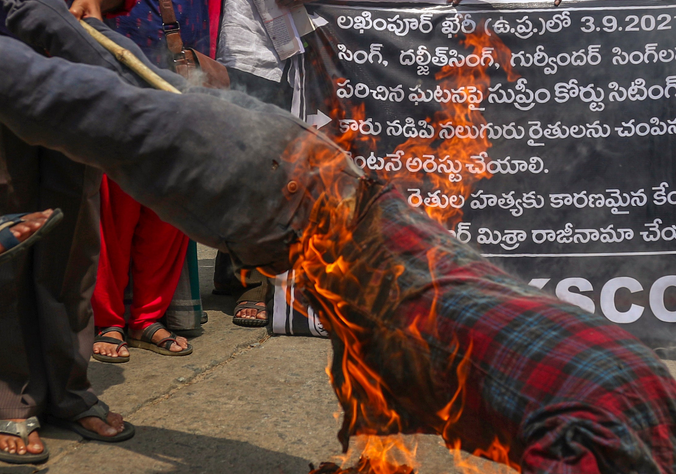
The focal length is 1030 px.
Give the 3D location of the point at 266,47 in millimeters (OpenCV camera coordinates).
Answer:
(-340, -914, 4953)

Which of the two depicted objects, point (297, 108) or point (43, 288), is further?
point (297, 108)

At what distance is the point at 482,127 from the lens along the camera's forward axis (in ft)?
15.3

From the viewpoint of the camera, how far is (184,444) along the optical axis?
3449 millimetres

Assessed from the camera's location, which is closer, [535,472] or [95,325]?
[535,472]

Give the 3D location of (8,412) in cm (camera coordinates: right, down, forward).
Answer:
(-102, 54, 342)

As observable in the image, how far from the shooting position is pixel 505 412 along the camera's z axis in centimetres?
220

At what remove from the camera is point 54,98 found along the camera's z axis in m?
2.36

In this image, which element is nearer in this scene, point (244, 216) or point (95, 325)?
point (244, 216)

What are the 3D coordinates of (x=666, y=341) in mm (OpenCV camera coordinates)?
(1441, 461, 4418)

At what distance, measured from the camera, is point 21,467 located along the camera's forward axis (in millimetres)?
3305

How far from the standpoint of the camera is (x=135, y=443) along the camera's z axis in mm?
3454

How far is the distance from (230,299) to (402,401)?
3246 millimetres

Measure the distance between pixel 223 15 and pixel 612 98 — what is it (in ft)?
6.35

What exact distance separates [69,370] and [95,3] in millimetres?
1179

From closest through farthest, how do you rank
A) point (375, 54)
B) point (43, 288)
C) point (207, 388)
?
1. point (43, 288)
2. point (207, 388)
3. point (375, 54)

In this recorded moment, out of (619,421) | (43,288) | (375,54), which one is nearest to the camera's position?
(619,421)

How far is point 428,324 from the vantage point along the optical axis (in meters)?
2.31

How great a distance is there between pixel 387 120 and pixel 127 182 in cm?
243

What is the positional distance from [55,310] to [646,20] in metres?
2.79

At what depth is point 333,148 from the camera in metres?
2.44

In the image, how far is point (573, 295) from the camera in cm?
452

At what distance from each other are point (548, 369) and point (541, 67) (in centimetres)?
270
